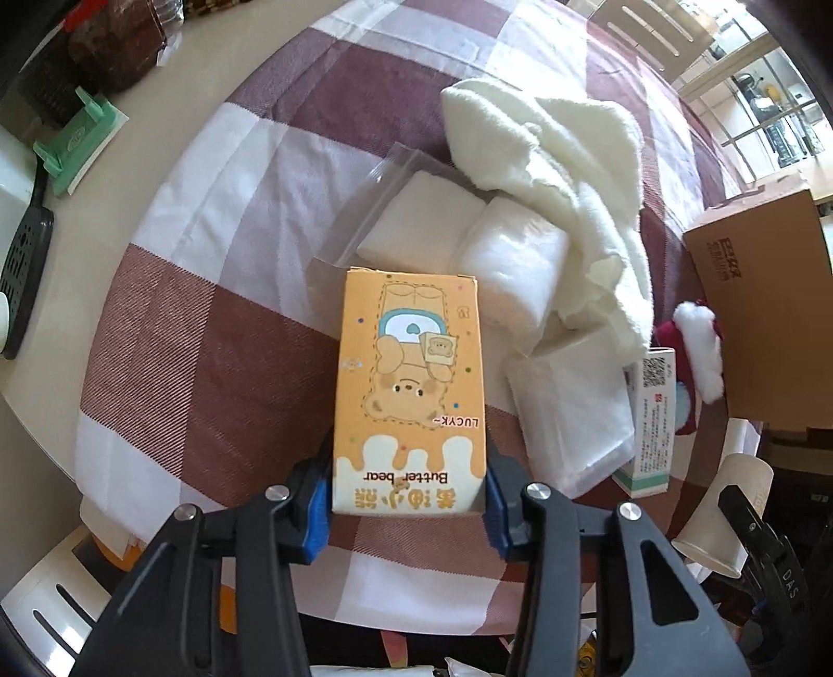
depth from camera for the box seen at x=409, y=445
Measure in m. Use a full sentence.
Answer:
The box seen at x=409, y=445 lies at roughly 0.089 meters from the camera.
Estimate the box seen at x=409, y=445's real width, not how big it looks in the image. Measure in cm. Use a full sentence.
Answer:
The estimated width of the box seen at x=409, y=445 is 4.4 centimeters.
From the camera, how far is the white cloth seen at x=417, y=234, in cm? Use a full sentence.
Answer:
From the viewpoint of this photo, the white cloth seen at x=417, y=234 is 14.0 centimeters away.
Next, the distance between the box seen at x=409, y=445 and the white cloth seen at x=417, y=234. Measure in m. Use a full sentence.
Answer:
The 3D distance between the box seen at x=409, y=445 and the white cloth seen at x=417, y=234 comes to 0.095 meters.
